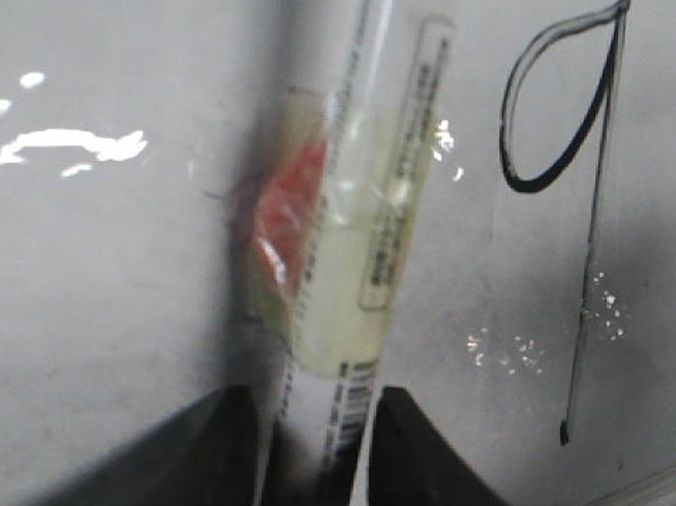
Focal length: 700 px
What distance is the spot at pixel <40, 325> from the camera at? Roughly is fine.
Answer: 0.11m.
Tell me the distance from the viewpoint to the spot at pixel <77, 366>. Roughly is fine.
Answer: 0.11m.
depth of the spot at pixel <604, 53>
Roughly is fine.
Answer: 0.17m.
